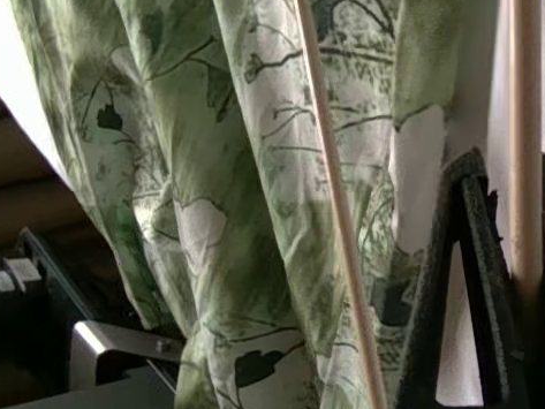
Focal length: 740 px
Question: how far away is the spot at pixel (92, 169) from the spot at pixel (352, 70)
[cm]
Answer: 26.9

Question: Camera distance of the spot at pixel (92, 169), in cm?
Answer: 47.2

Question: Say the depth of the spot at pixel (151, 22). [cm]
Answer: 32.1

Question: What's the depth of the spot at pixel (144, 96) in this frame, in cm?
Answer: 40.9

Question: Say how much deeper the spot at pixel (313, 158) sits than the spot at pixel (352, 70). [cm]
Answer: 3.8

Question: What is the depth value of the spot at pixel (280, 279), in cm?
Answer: 33.2

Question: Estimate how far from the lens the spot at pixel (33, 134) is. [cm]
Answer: 70.2

